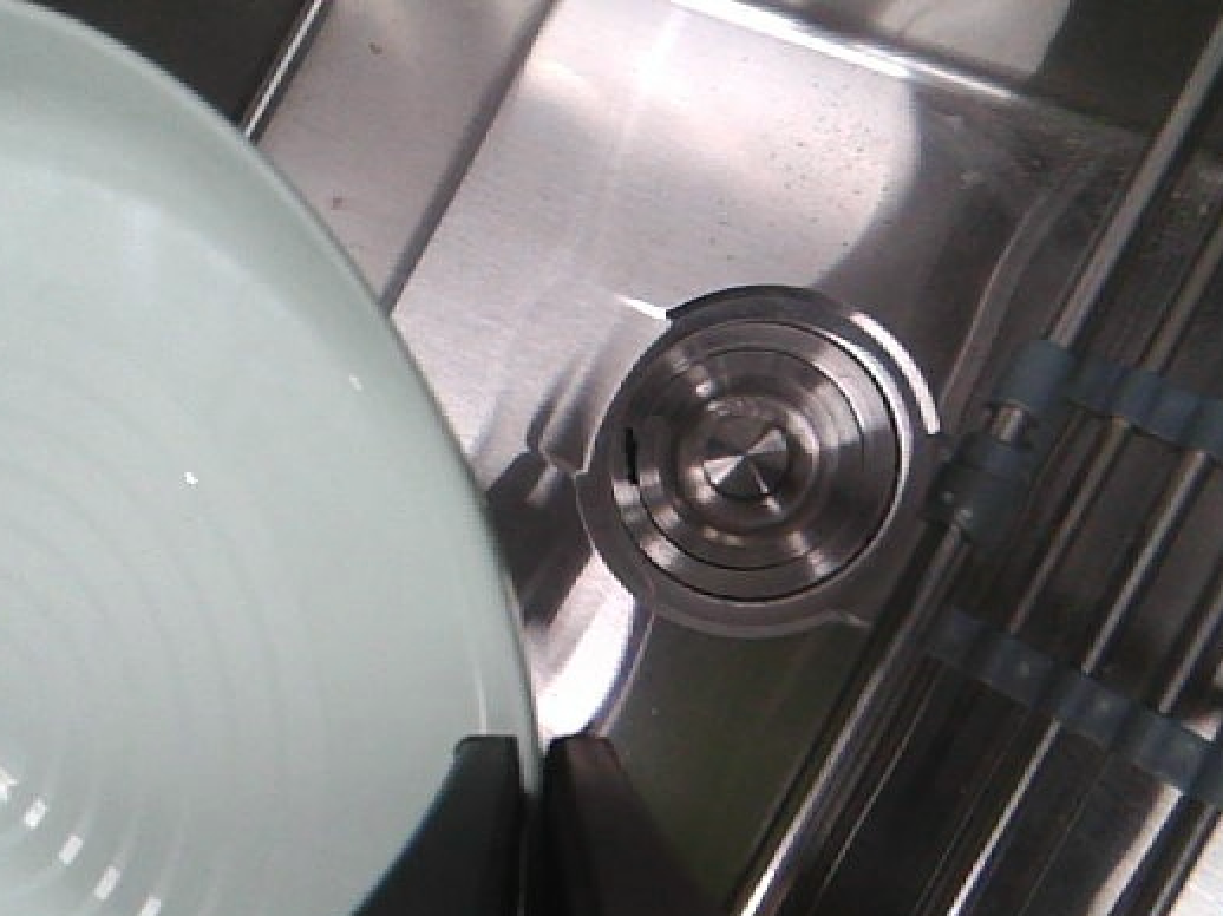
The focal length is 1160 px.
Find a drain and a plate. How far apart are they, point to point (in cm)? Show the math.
Drain: at (756, 454), depth ≈ 44.2 cm
Plate: at (147, 614), depth ≈ 15.2 cm
Difference in the image plane ≈ 14.1 cm
Depth difference = 44.2 − 15.2 = 29.0 cm
Total distance = √(difference in the image plane² + depth difference²) = √(14.1² + 29.0²) = 32.2 cm
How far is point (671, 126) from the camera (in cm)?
47.2
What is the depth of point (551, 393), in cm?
46.9
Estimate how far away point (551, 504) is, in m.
0.461
